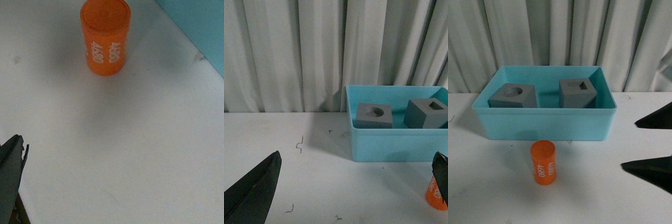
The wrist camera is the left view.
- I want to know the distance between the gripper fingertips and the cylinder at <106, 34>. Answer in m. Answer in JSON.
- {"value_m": 0.130}
